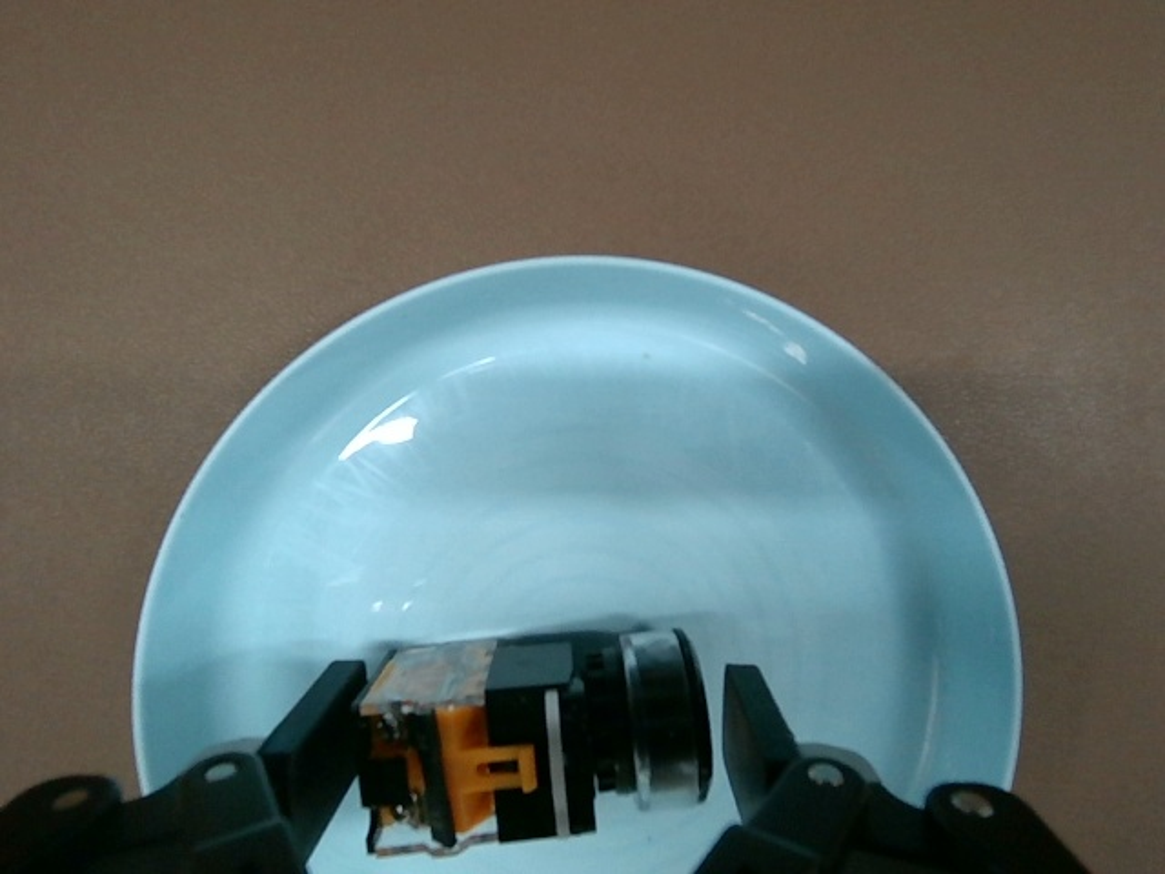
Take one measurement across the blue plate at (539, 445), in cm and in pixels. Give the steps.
Real size ~ 17.0 cm
Edges: (174, 519), (991, 532)
Size in the image = sqrt((991 - 174)**2 + (532 - 519)**2) = 817 px
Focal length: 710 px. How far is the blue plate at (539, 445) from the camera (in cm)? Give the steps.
Distance from the camera = focal length * real size / size in the image = 710 * 17.0 / 817 = 14.8 cm
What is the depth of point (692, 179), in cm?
16.3
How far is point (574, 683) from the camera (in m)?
0.135
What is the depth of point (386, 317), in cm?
14.5
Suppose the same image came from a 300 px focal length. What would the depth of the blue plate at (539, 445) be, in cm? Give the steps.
Distance from the camera = focal length * real size / size in the image = 300 * 17.0 / 817 = 6.2 cm
